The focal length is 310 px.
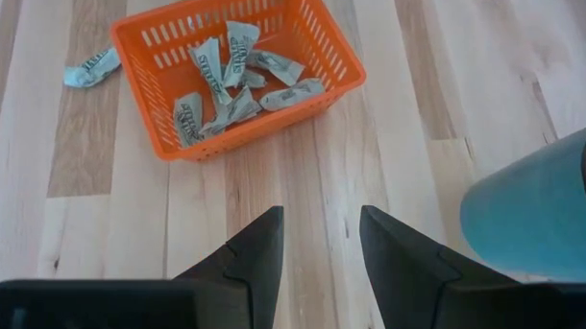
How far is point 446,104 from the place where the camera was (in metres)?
0.29

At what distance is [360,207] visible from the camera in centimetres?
25.1

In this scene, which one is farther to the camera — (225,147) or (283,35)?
(283,35)

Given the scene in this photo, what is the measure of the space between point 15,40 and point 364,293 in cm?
35.6

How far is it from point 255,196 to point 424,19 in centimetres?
24.5

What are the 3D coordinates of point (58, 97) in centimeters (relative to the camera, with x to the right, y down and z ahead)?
(-19.3, -5.5, 25.6)

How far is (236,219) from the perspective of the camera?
0.24 meters

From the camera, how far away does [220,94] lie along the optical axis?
246mm

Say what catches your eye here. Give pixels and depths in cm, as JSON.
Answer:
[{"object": "bin", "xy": [237, 71], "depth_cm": 25.1}]

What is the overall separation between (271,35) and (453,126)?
185 millimetres

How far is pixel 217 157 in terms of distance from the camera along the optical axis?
0.830ft

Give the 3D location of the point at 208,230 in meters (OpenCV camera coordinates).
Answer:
(-0.063, 0.050, 0.236)

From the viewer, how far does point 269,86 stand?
0.889 feet

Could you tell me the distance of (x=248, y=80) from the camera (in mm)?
262

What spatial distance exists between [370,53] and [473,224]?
0.575 feet

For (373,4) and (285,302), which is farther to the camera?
(373,4)

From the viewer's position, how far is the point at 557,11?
0.33 metres

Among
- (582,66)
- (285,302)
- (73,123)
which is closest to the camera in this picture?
(285,302)
